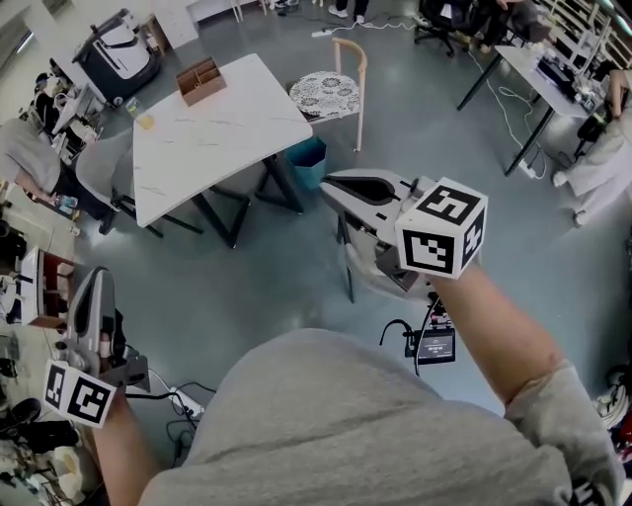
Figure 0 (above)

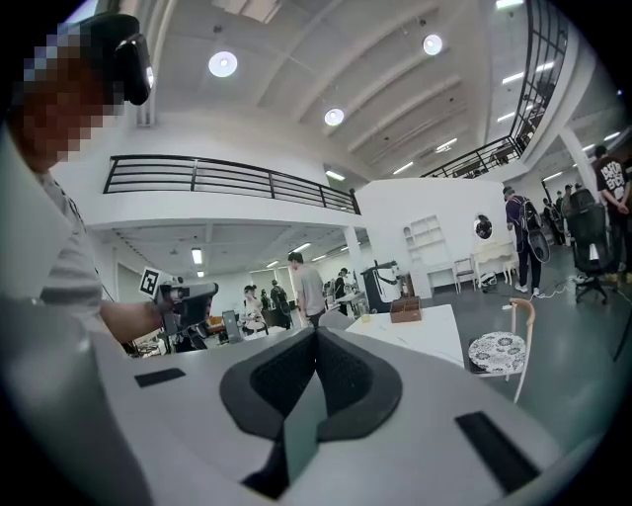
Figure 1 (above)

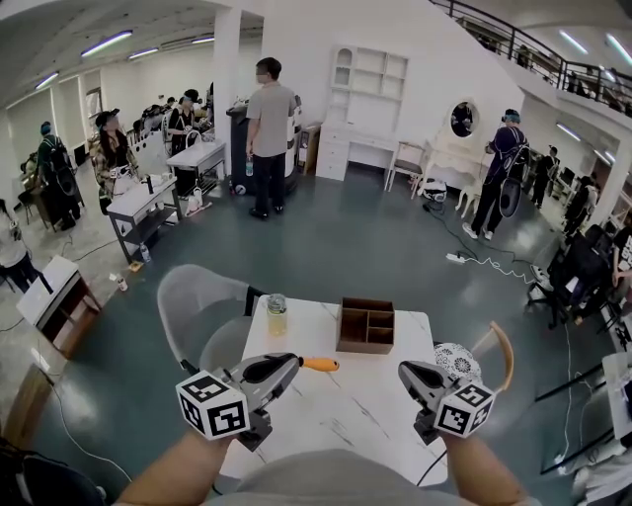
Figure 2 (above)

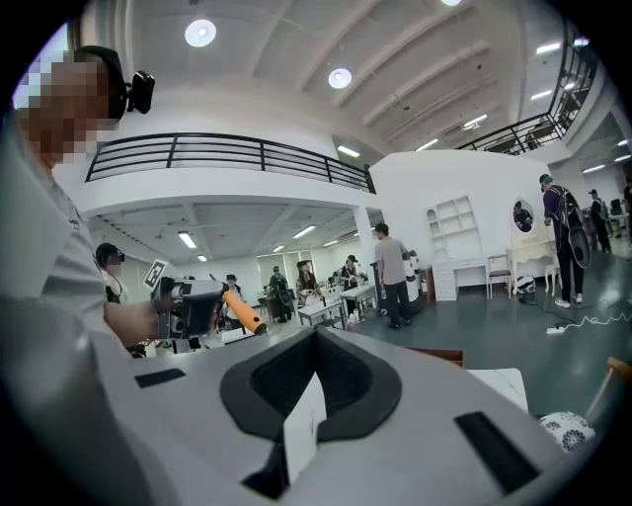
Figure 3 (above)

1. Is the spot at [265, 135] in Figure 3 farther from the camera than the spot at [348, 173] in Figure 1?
No
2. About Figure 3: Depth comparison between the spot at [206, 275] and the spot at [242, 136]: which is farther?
spot at [206, 275]
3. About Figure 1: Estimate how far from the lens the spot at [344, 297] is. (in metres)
3.59
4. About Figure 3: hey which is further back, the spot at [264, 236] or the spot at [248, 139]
spot at [264, 236]
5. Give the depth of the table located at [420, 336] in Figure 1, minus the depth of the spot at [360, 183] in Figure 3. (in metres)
-3.38
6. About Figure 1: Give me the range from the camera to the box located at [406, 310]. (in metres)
0.85
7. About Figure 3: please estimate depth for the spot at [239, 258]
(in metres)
5.76
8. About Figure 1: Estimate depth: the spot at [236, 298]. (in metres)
5.78
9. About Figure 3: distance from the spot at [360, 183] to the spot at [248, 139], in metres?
3.09
